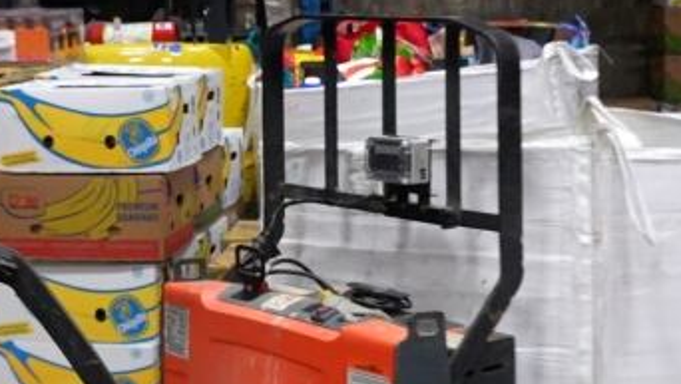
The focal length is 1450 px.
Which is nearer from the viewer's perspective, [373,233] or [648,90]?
[373,233]

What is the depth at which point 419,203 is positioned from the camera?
3.13 m

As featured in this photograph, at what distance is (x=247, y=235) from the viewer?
6131mm

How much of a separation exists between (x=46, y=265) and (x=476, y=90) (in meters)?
2.25

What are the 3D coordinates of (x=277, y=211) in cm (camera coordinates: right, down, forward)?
(-15, 5, 343)

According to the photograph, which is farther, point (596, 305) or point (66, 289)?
point (66, 289)

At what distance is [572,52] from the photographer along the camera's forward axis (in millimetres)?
3355

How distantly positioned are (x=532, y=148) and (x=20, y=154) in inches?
94.9

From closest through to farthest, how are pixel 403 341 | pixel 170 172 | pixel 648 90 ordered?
1. pixel 403 341
2. pixel 170 172
3. pixel 648 90

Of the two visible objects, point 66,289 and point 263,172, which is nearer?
point 263,172

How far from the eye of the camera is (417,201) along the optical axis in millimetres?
3165

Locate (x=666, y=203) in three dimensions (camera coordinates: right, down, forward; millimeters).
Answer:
(713, 26, 3220)

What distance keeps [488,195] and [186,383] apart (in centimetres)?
81

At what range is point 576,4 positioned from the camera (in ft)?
34.7

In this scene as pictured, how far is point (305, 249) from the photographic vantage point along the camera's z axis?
146 inches

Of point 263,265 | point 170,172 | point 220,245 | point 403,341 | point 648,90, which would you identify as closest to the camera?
point 403,341

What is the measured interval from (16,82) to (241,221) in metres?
1.77

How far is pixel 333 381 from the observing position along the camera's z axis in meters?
2.75

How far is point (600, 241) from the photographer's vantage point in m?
3.22

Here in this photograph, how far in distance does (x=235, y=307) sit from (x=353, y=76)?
1971 millimetres

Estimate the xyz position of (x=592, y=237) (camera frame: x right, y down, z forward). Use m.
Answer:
(0.55, 0.10, 3.22)

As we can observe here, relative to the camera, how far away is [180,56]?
20.8ft

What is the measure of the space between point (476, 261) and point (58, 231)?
87.0 inches
